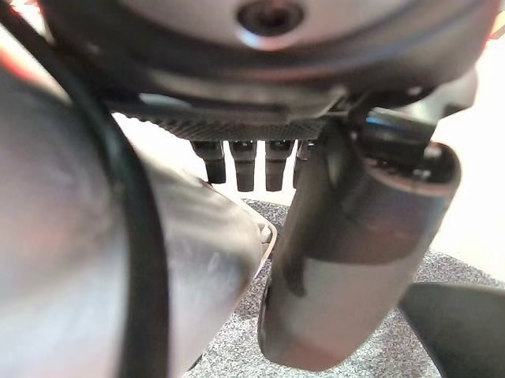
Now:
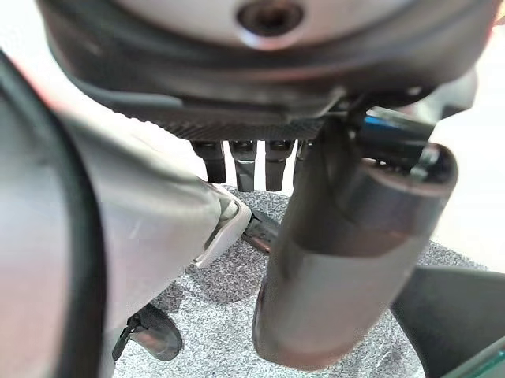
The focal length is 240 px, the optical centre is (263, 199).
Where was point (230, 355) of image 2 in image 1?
[246, 368]
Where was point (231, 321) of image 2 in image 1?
[249, 334]
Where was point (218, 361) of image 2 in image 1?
[235, 373]
